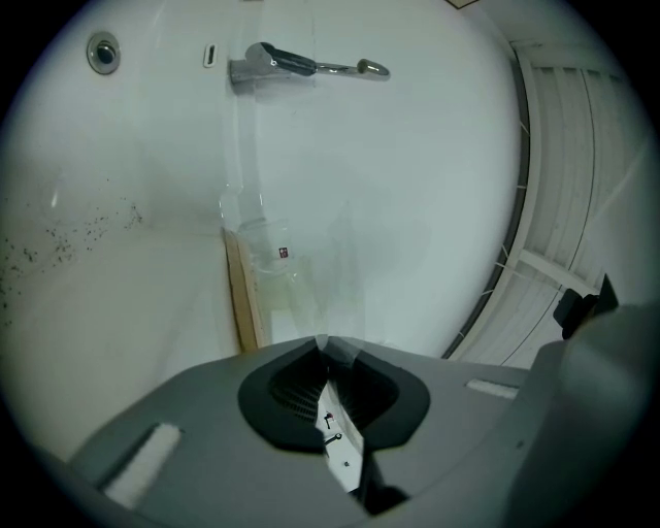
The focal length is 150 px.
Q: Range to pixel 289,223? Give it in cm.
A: about 34.0 centimeters
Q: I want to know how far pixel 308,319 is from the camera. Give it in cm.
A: about 48.4 centimeters
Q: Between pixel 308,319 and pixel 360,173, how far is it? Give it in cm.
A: about 44.6 centimeters
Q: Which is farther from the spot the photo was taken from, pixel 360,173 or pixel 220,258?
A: pixel 360,173
